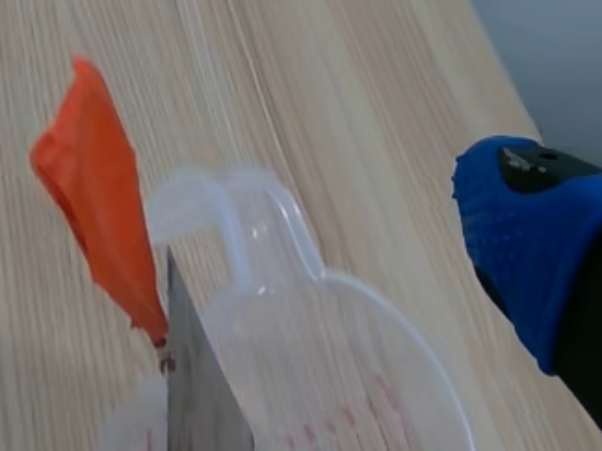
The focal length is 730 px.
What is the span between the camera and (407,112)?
0.418 metres

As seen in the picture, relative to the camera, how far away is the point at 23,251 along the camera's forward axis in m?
0.250

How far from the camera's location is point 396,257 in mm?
361

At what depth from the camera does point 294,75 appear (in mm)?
375

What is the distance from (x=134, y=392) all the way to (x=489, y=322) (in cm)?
19.5

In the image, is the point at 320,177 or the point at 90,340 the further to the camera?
the point at 320,177

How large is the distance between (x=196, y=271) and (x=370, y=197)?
117 millimetres

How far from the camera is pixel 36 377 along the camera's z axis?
0.773 feet

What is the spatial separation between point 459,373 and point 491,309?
48mm

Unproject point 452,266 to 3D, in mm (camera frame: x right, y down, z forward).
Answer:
(75, 20, 381)

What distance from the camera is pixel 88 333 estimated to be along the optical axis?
0.252 metres

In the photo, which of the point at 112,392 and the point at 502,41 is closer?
the point at 112,392

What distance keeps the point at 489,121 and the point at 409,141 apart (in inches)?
3.24

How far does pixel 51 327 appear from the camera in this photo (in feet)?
0.804

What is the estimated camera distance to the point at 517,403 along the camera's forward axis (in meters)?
0.365

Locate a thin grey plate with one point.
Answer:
[212,444]

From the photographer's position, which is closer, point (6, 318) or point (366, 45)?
point (6, 318)

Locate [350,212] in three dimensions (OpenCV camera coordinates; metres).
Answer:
(0.023, -0.007, 0.355)

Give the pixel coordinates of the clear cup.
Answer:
(402,444)
